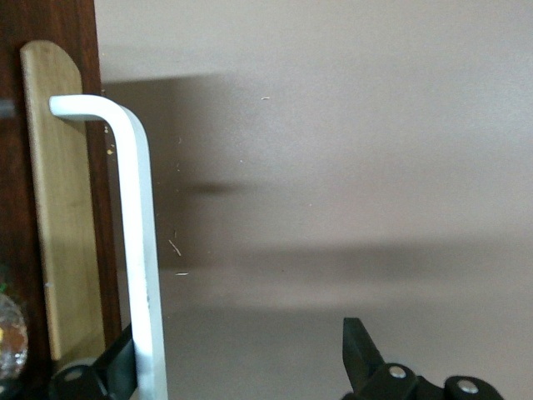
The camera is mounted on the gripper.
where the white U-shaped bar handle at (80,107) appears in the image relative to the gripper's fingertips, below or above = above
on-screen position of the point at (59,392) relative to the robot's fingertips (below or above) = below
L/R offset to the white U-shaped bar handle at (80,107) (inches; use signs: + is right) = -2.5
